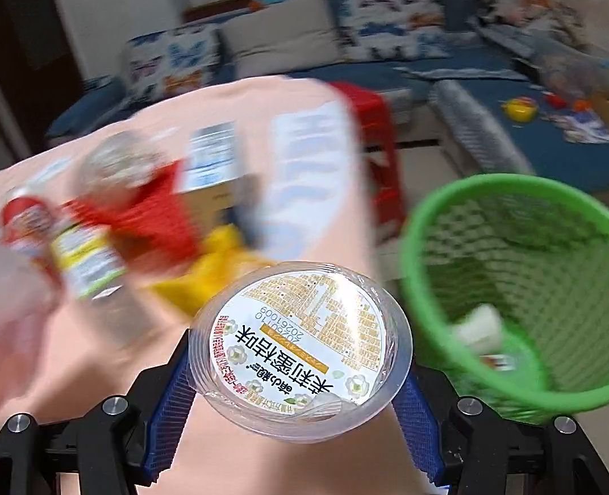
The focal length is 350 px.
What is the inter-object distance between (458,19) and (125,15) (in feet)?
6.813

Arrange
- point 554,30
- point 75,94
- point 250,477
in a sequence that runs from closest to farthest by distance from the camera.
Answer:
point 250,477
point 554,30
point 75,94

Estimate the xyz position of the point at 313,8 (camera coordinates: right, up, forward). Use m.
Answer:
(0.064, 1.318, 1.612)

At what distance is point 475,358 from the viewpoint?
20.5cm

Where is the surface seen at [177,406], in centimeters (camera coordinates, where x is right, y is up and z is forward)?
(-3.6, -4.5, 8.8)

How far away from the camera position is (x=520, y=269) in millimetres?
394

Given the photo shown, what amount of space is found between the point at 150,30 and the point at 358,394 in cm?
240.5

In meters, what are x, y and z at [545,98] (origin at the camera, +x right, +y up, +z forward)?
(0.968, 0.591, 1.062)

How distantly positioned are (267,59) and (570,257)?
176.9cm

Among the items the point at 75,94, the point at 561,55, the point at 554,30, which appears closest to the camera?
the point at 561,55

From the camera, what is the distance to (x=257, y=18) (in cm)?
161.7

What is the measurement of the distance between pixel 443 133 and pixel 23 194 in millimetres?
1578

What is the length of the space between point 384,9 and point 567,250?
5.916 ft

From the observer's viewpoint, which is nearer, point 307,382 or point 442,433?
point 442,433

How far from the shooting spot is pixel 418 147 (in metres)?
1.571

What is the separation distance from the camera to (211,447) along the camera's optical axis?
164mm

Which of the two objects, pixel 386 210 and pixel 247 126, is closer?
pixel 247 126

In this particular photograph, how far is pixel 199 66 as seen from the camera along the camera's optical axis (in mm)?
1686

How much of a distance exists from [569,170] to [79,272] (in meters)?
1.117

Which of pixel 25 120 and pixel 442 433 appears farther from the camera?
pixel 25 120

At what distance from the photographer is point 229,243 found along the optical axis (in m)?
0.235

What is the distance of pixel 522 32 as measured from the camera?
126.6 centimetres

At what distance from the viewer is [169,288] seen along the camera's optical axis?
0.183m
